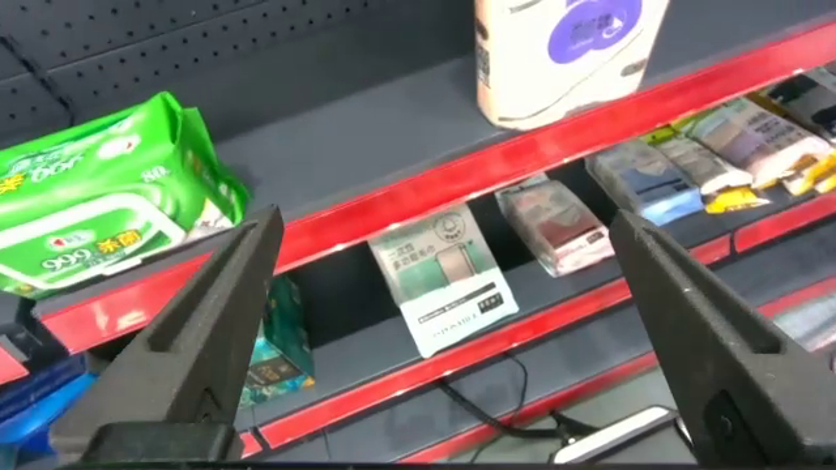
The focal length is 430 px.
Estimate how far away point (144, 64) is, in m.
0.484
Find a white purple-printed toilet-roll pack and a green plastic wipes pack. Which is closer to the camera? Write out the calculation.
White purple-printed toilet-roll pack: at (568, 52), depth: about 33.3 cm
Green plastic wipes pack: at (106, 196), depth: about 27.9 cm
Depths: 27.9 < 33.3
Answer: green plastic wipes pack
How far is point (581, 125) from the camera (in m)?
0.393
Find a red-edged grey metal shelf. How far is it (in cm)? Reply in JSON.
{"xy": [391, 196], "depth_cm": 37.0}
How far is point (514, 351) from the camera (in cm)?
104.7
